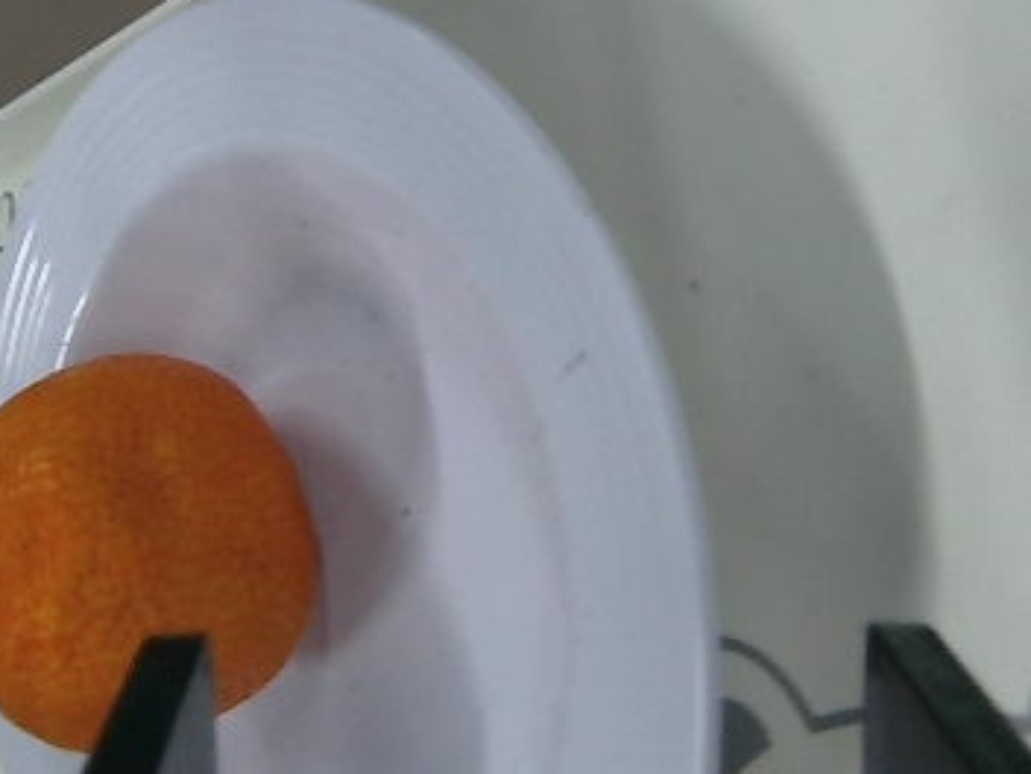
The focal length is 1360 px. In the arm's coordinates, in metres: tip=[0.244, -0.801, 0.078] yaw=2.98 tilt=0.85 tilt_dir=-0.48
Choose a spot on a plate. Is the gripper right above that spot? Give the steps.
Plate: at (291, 194)
Spot straight below the gripper: (857, 602)
Gap right in the picture ≈ -0.108 m
Gap up in the picture ≈ 0.073 m
Picture right, in the arm's axes = (cos(yaw), sin(yaw)) = (cos(2.98), sin(2.98)) = (-0.987, 0.161)
Picture up, in the arm's axes = (-sin(yaw), cos(yaw)) = (-0.161, -0.987)
Move = gap right * picture right + gap up * picture up = -0.108 * (-0.987, 0.161) + 0.073 * (-0.161, -0.987) = (0.095, -0.089) m
Target = tip + move = (0.244, -0.801) + (0.095, -0.089) = (0.339, -0.890) m
Length of the move = sqrt(0.095^2 + (-0.089)^2) = 0.130 m
Lined up (within 0.02 m)? 0.130 >= 0.02, so no
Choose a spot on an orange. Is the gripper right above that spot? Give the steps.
Orange: at (121, 502)
Spot straight below the gripper: (857, 602)
Gap right in the picture ≈ -0.111 m
Gap up in the picture ≈ 0.014 m
Picture right, in the arm's axes = (cos(yaw), sin(yaw)) = (cos(2.98), sin(2.98)) = (-0.987, 0.161)
Picture up, in the arm's axes = (-sin(yaw), cos(yaw)) = (-0.161, -0.987)
Move = gap right * picture right + gap up * picture up = -0.111 * (-0.987, 0.161) + 0.014 * (-0.161, -0.987) = (0.107, -0.032) m
Target = tip + move = (0.244, -0.801) + (0.107, -0.032) = (0.351, -0.833) m
Length of the move = sqrt(0.107^2 + (-0.032)^2) = 0.112 m
Lined up (within 0.02 m)? 0.112 >= 0.02, so no
